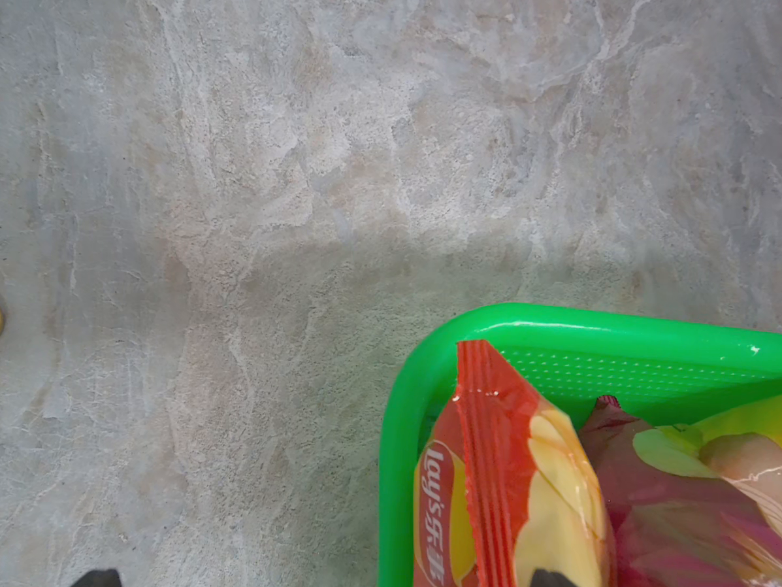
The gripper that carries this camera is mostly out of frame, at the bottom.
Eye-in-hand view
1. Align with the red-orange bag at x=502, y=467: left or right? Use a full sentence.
Horizontally, the red-orange bag is offset from the gripper to the right.
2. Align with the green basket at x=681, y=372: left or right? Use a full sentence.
Horizontally, the green basket is offset from the gripper to the right.
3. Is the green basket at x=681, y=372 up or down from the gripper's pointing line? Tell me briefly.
Go down.
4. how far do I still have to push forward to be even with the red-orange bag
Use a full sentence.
Ignoring sideways offset, the red-orange bag is ahead of the fingertips along the tool axis by 27 mm.
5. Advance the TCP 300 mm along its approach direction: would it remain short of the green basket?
nope
